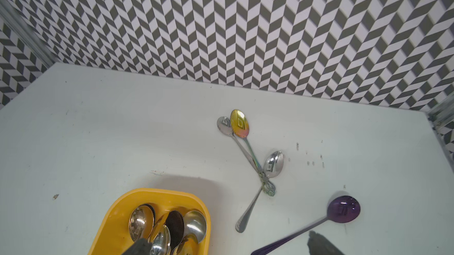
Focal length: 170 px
[request] If the silver spoon at x=273, y=164 were shoved sideways into the purple spoon at x=344, y=208, which side of the silver spoon at x=273, y=164 would take the hit, right or left, as the camera sees it?
[reply] Right
[request] After a horizontal flip of the image, would the purple spoon at x=344, y=208 sit on the right side of the gold spoon at x=187, y=250?
[reply] No
[request] Is it wrong to say that the silver spoon at x=273, y=164 sits left of the gold spoon at x=187, y=250 from the camera's point of view?
[reply] Yes
